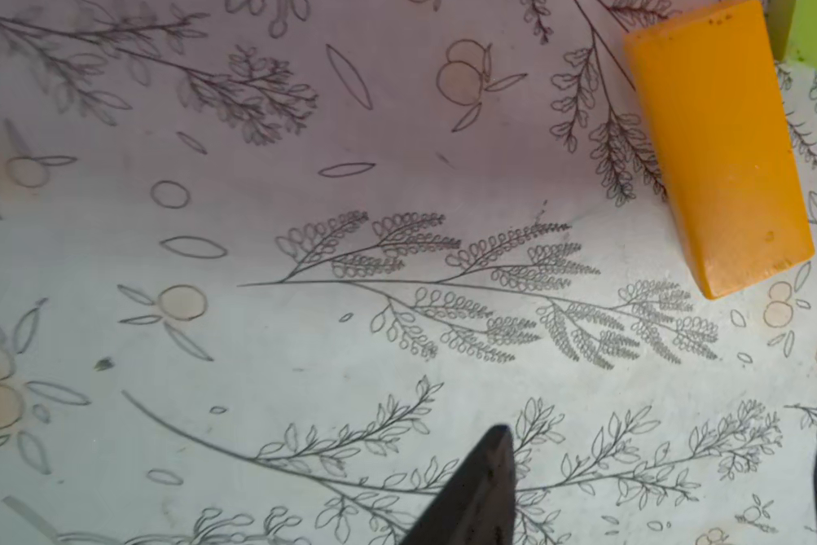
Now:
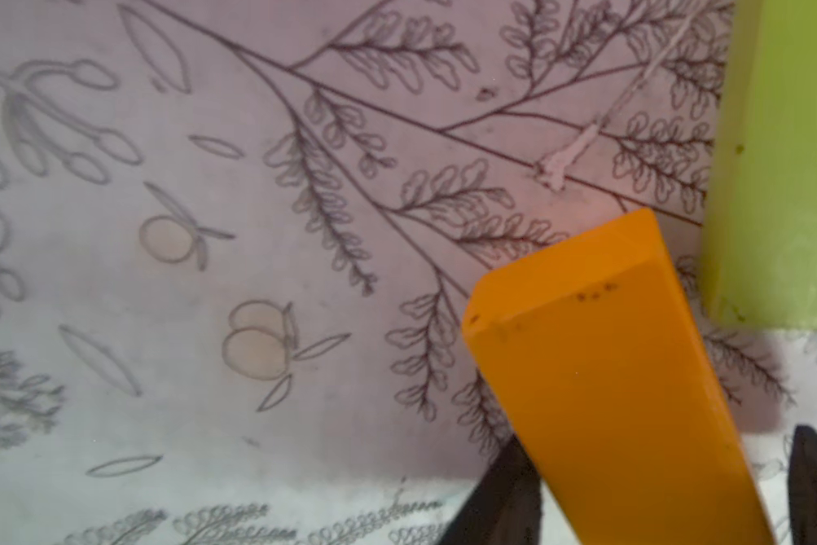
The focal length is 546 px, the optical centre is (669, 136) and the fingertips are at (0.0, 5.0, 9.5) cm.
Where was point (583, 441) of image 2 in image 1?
[705, 130]
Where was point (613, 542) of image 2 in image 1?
[708, 222]
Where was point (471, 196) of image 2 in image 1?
out of view
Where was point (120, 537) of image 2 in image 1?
[330, 233]
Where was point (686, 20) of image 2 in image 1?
out of view
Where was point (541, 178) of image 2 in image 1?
out of view
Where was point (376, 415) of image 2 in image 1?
[534, 144]
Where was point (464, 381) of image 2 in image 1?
[599, 121]
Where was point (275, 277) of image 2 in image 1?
[484, 22]
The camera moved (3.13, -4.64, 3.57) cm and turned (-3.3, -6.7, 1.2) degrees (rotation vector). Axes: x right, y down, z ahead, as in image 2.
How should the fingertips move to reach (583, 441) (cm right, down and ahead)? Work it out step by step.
Same point in image 1: (705, 130)
Lens distortion: small
Corrected for the turn = (705, 130) rotated by (3.3, 6.7, -1.2) degrees = (770, 97)
Disparity in y = 97 - 441 = -344 px
Pixels from centre = 97 - 136 = -39 px
Depth = (focal length * move down - pixels from centre * move ahead) / disparity = (546 * (-4.64) - (-39) * 3.57) / (-344) = (-2533.44 - (-139.23)) / (-344) = -2394.21 / (-344) = 7.0 cm
Right of the camera ≈ -1.1 cm
Down from the camera ≈ 3.6 cm
From the fingertips = (right, down, depth) - fingertips = (-1.1, 3.6, 7.0) - (0.0, 5.0, 9.5) = (-1.1, -1.4, -2.5) cm
Between the fingers? no
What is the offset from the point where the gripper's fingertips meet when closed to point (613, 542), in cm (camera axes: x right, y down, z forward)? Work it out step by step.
Same point in image 1: (708, 222)
Lens distortion: small
Corrected for the turn = (708, 222) rotated by (3.3, 6.7, -1.2) degrees = (774, 190)
Disparity in y = 190 - 542 = -352 px
Pixels from centre = 190 - 136 = 54 px
Depth = (focal length * move down - pixels from centre * move ahead) / disparity = (546 * (-4.64) - 54 * 3.57) / (-352) = (-2533.44 - 192.78) / (-352) = -2726.22 / (-352) = 7.7 cm
Right of the camera ≈ -0.8 cm
Down from the camera ≈ 5.4 cm
From the fingertips = (right, down, depth) - fingertips = (-0.8, 5.4, 7.7) - (0.0, 5.0, 9.5) = (-0.8, 0.4, -1.8) cm
Between the fingers? yes
